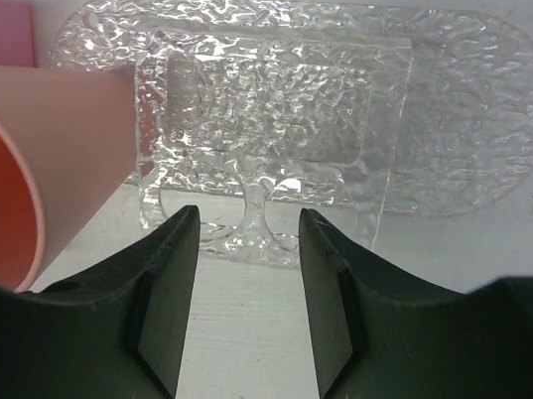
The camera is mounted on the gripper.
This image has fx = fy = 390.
**Question:** So is the orange cup at pixel column 37, row 143 left of the fingers, or right of them?
**Answer:** left

